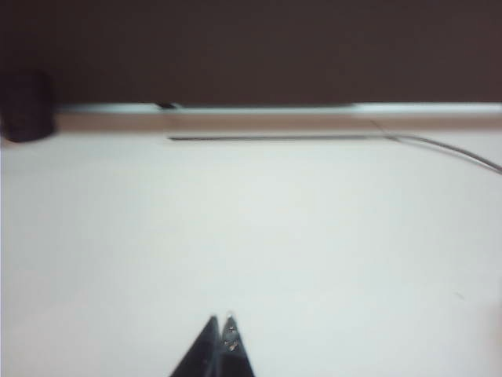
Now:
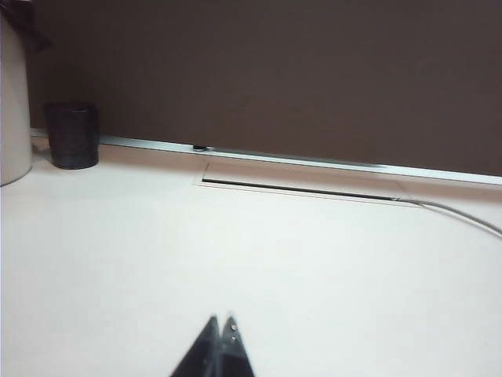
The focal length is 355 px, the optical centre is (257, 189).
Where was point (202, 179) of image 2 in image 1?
[170, 138]
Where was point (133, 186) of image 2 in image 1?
[96, 153]
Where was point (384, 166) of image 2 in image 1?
[358, 106]
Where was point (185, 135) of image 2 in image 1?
[147, 94]
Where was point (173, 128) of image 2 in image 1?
[133, 88]
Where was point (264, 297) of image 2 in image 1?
[242, 247]
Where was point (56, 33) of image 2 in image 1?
out of view
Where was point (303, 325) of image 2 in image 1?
[282, 269]
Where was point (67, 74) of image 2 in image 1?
[7, 40]
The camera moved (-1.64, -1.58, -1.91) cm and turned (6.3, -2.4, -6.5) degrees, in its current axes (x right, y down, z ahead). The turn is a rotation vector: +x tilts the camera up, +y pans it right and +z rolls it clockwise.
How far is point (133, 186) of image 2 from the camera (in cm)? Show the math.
In image 1: (96, 153)
Lens distortion: small
With the camera's turn undone = (96, 153) rotated by (-6.3, 2.4, 6.5) degrees = (118, 176)
Shift in x = 118 - 133 = -15 px
Pixels from centre = 118 - 257 = -139 px
Depth = (focal length * move right - pixels from centre * move ahead) / shift = (355 * (-1.64) - (-139) * (-1.91)) / (-15) = (-582.2 - 265.49) / (-15) = -847.69 / (-15) = 56.5 cm
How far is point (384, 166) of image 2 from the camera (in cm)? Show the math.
In image 1: (358, 106)
Lens distortion: small
With the camera's turn undone = (358, 106) rotated by (-6.3, 2.4, 6.5) degrees = (379, 158)
Shift in y = 158 - 166 = -8 px, too small to triangulate
Estimated depth ≈ 77.1 cm
